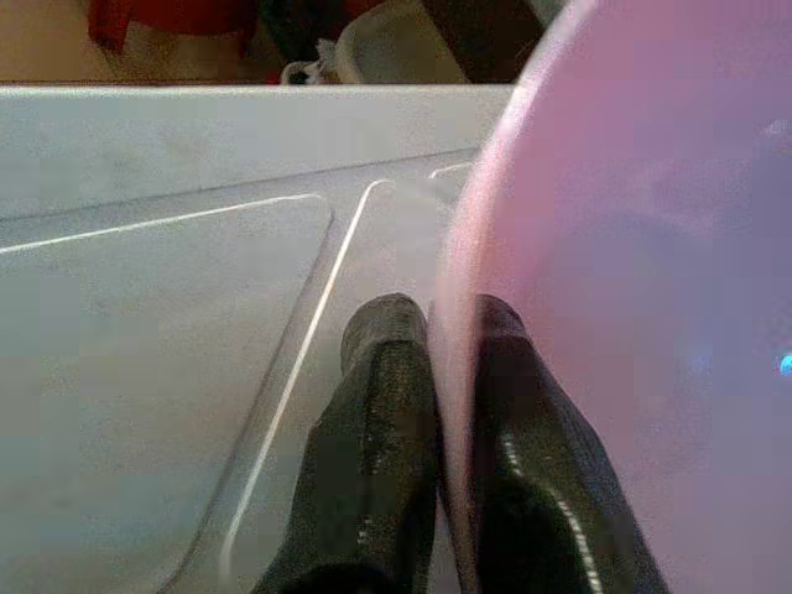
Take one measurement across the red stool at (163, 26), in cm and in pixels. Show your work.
Physical size ≈ 28.6 cm
Edge pixels: (89, 26), (255, 26)
Size in pixels = 255 - 89 = 166 px
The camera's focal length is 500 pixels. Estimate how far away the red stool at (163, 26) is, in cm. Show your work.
Depth = focal length · physical size / size in pixels = 500 · 28.6 / 166 = 86.1 cm
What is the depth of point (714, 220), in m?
0.122
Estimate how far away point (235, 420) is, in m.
0.087
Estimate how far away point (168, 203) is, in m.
0.097
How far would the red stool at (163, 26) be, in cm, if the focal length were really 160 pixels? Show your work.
Depth = focal length · physical size / size in pixels = 160 · 28.6 / 166 = 27.6 cm
